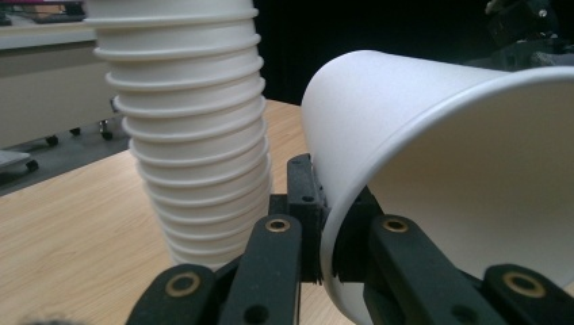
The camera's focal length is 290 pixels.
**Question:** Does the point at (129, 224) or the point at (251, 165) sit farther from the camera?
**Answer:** The point at (129, 224).

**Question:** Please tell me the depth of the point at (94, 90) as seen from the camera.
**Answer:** 1305 mm.

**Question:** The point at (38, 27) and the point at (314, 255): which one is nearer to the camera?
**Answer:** The point at (314, 255).

